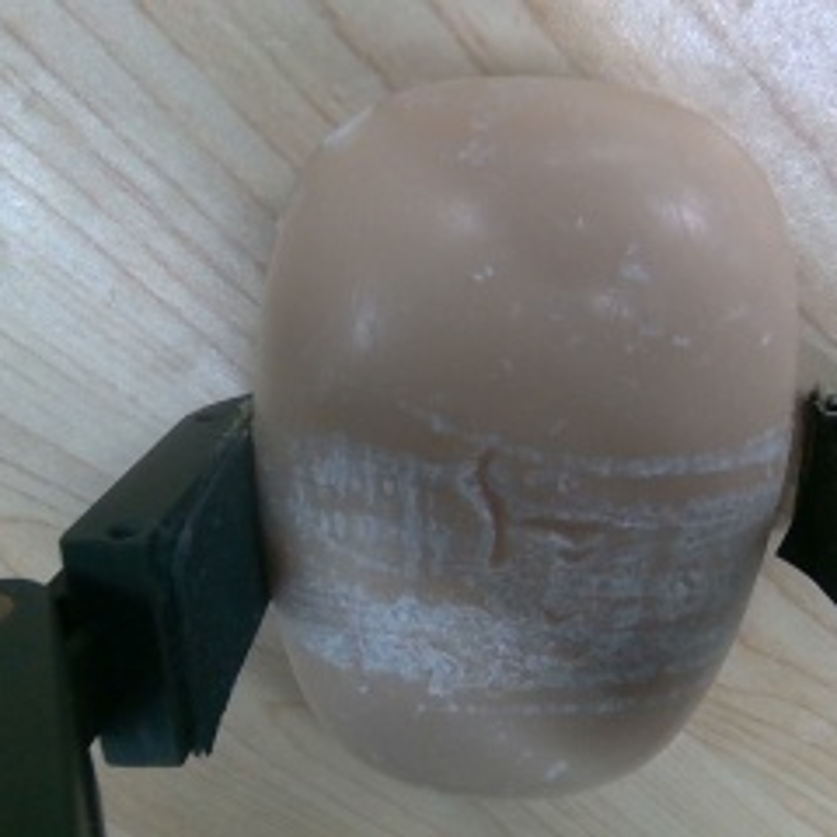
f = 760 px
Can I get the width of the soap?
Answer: 5.5 centimetres
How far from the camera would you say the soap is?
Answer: 6.8 centimetres
